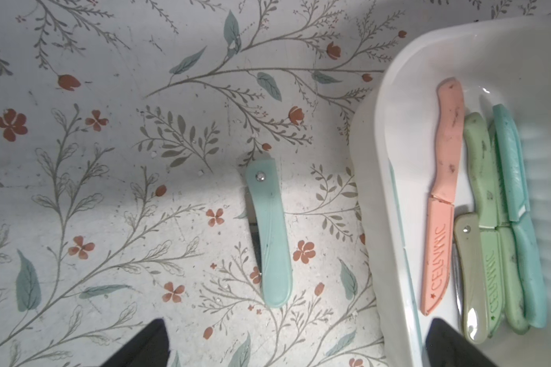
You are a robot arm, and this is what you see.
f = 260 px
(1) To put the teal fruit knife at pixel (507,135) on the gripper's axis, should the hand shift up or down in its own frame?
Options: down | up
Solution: up
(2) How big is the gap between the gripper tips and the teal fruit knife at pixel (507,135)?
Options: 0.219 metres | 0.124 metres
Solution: 0.219 metres
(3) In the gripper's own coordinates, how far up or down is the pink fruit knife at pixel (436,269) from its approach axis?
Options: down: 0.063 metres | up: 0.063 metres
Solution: down: 0.063 metres
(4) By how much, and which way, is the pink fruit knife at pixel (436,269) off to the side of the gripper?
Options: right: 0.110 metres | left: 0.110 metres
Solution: right: 0.110 metres
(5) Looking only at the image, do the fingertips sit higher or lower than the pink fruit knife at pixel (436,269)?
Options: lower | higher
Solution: lower
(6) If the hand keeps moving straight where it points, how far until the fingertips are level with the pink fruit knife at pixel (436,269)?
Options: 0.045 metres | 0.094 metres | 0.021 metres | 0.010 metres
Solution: 0.094 metres
